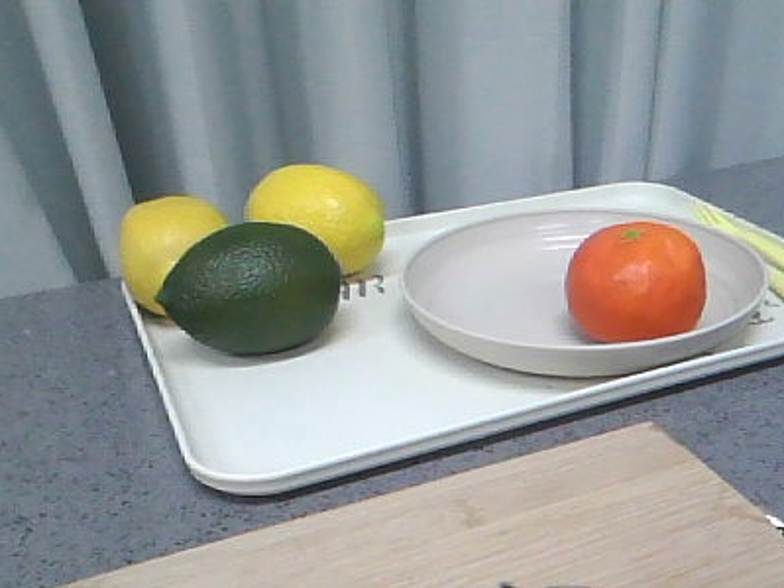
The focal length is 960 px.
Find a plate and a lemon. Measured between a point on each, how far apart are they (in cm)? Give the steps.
Plate: pixel (484, 286), depth ~ 57.3 cm
Lemon: pixel (315, 197), depth ~ 54.3 cm
Difference in the image plane ~ 10.4 cm
Depth difference = 57.3 - 54.3 = 3.0 cm
Total distance = sqrt(difference in the image plane**2 + depth difference**2) = sqrt(10.4**2 + 3.0**2) = 10.8 cm
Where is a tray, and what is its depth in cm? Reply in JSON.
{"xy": [376, 394], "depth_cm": 46.1}
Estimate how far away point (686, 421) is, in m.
0.441
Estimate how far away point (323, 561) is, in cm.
33.4
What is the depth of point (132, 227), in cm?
50.9
